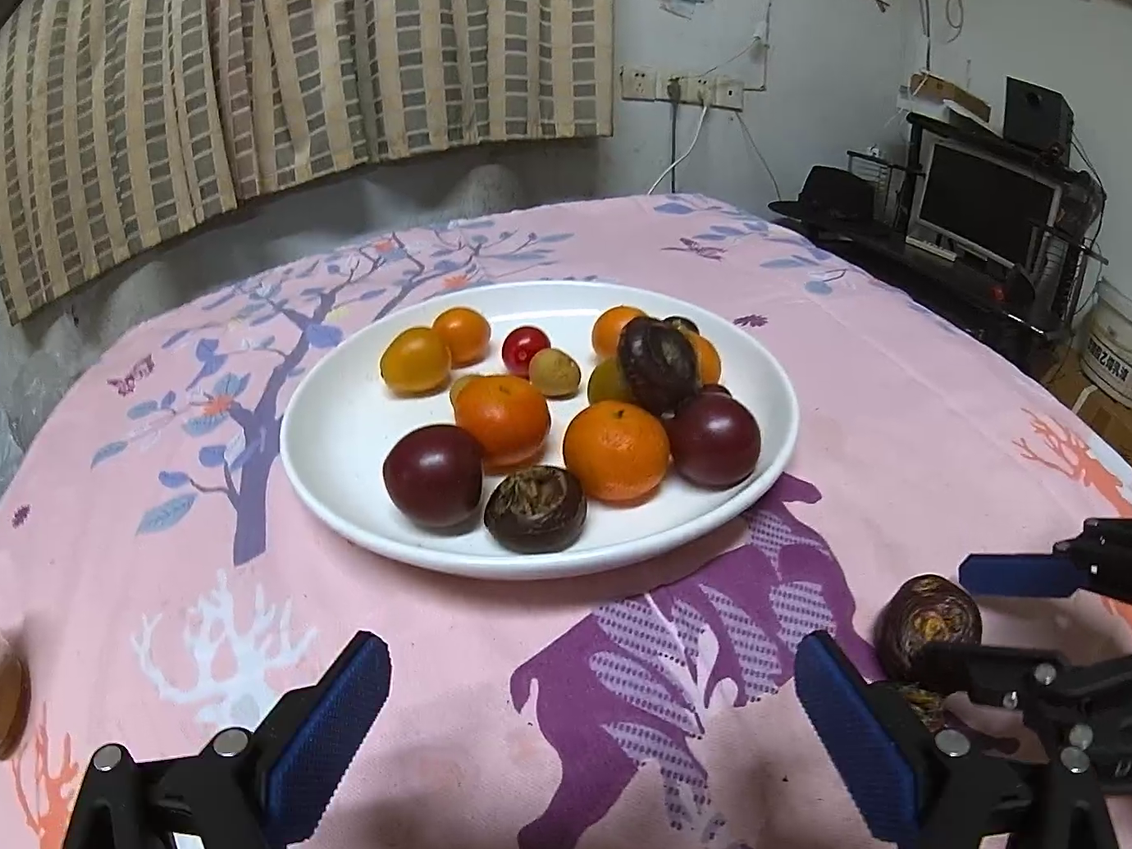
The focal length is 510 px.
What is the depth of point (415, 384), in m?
0.261
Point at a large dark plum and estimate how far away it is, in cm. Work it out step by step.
Position in the image: (435, 463)
Edges: (433, 425), (433, 527)
Apparent size = 527 - 425 = 102 px
True size: about 3.9 cm
Depth = focal length * true size / apparent size = 510 * 3.9 / 102 = 19.5 cm
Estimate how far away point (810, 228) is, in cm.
108.8
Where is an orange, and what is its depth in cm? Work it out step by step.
Position in the image: (613, 449)
Edges: (586, 409), (649, 492)
Apparent size = sqrt((649 - 586)^2 + (492 - 409)^2) = 104 px
True size: about 4.2 cm
Depth = focal length * true size / apparent size = 510 * 4.2 / 104 = 20.6 cm
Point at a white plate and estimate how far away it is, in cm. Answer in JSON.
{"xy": [344, 422], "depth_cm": 24.6}
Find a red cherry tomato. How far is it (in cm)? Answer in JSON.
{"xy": [527, 341], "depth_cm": 27.1}
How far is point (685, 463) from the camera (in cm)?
20.6
